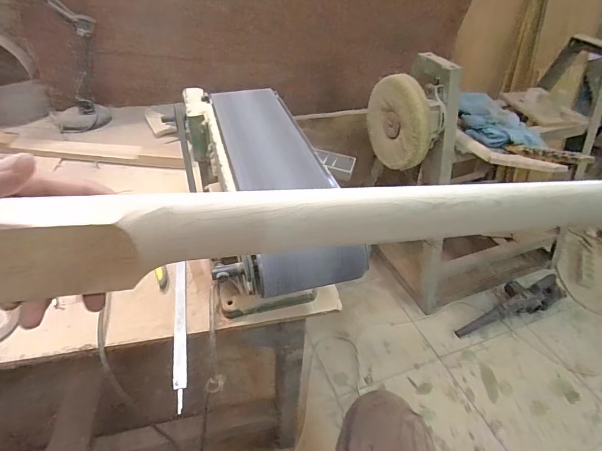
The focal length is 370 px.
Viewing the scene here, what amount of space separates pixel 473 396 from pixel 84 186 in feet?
4.387

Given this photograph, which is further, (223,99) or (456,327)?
(456,327)

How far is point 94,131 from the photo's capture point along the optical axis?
1.026 meters

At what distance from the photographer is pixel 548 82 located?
153.9cm

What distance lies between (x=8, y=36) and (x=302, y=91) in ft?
2.886

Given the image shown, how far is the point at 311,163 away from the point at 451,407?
109.3cm

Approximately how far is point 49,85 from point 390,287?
53.88 inches

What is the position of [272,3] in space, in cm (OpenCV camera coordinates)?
(-8.5, -65.0, 109.0)

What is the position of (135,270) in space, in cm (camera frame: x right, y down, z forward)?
(-10.4, 2.8, 23.1)

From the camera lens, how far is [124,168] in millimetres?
895

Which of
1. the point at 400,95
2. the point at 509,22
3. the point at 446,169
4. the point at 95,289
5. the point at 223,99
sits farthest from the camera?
the point at 509,22

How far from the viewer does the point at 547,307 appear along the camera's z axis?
1.423 m

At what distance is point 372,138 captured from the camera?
1.202 m

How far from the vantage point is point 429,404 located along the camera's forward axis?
120.3 cm

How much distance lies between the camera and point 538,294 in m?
1.423

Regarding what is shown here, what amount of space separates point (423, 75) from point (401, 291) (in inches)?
31.69

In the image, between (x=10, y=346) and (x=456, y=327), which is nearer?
(x=10, y=346)

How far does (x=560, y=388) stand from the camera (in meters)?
1.246

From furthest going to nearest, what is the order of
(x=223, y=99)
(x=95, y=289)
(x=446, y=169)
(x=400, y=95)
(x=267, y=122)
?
(x=446, y=169), (x=400, y=95), (x=223, y=99), (x=267, y=122), (x=95, y=289)

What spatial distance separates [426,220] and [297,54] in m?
1.101

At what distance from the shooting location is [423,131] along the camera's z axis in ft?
3.207

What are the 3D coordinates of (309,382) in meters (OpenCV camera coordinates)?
(0.027, 0.519, 1.235)
